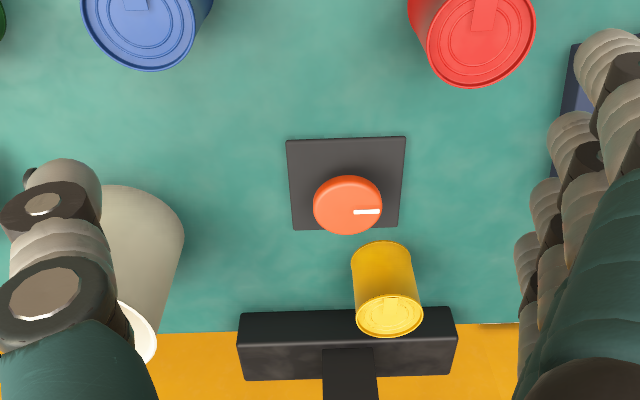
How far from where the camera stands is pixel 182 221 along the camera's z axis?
0.492 meters

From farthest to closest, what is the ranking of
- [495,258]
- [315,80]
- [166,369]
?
1. [166,369]
2. [495,258]
3. [315,80]

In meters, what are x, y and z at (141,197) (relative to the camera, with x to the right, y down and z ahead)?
(-0.173, -0.002, 0.459)

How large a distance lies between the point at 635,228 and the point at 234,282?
1.708 feet

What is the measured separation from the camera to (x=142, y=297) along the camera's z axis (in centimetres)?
39.5

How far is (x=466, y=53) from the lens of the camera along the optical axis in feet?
1.007

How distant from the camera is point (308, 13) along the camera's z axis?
0.362 m

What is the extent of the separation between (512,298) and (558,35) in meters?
0.326

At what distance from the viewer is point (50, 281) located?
0.320ft

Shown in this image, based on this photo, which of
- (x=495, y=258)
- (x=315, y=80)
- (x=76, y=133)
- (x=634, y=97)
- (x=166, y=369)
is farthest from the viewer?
(x=166, y=369)

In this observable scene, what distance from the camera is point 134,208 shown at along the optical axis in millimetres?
445

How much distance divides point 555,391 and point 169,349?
1.800 m

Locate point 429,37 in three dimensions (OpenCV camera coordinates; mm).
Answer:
(68, -101, 296)

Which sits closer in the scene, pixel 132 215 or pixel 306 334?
pixel 132 215

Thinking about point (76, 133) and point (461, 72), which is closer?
point (461, 72)

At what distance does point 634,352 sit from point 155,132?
42.5 cm

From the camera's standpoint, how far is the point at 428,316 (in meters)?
0.571

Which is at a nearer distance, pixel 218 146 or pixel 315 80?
pixel 315 80

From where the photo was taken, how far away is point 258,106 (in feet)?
1.346

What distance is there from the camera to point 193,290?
56.1 cm

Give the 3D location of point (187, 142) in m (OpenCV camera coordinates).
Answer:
(-0.121, -0.052, 0.432)

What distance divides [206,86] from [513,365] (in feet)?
5.082

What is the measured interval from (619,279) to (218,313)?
1.881ft
